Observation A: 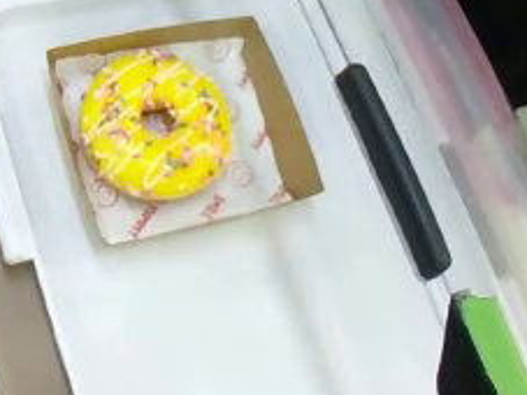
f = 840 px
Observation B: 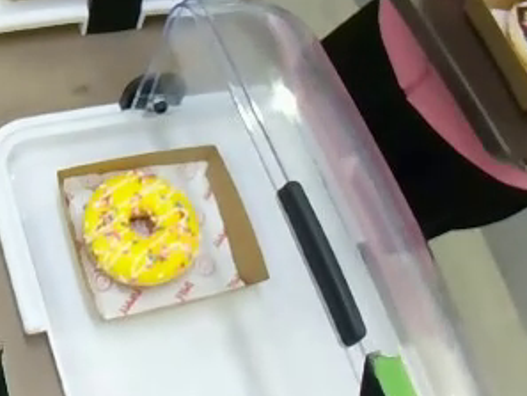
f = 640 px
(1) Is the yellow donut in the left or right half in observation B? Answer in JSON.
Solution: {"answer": "left"}
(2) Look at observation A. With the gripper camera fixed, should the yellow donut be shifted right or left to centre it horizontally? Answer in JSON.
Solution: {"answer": "right"}
